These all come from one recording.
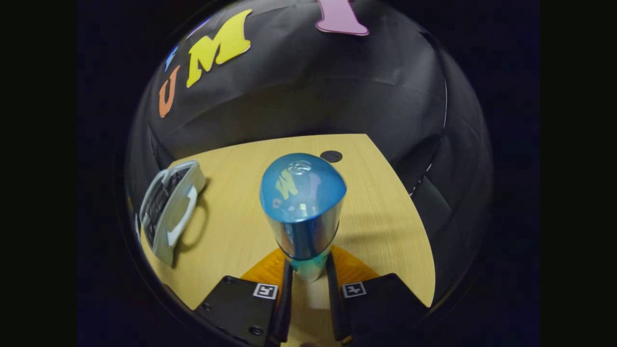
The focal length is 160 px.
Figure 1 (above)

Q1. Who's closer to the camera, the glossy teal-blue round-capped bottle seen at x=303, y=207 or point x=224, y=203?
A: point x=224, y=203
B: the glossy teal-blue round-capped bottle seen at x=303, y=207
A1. B: the glossy teal-blue round-capped bottle seen at x=303, y=207

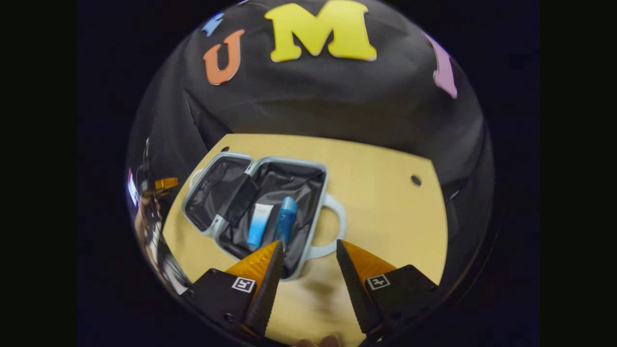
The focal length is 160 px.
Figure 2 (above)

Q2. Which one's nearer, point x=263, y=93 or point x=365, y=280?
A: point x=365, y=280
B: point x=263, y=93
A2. A: point x=365, y=280

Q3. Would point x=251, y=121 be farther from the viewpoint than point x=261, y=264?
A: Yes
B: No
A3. A: Yes

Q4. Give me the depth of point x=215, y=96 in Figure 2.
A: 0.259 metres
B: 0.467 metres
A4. B: 0.467 metres

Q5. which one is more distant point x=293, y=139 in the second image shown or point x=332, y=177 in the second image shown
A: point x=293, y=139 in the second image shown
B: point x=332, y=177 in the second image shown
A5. A: point x=293, y=139 in the second image shown

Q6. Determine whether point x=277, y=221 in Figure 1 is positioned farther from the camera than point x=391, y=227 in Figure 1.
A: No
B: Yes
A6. A: No

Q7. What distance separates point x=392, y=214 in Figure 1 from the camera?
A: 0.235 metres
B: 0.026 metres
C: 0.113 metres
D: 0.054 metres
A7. A: 0.235 metres

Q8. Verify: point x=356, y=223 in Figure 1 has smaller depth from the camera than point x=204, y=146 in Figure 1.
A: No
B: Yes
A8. B: Yes

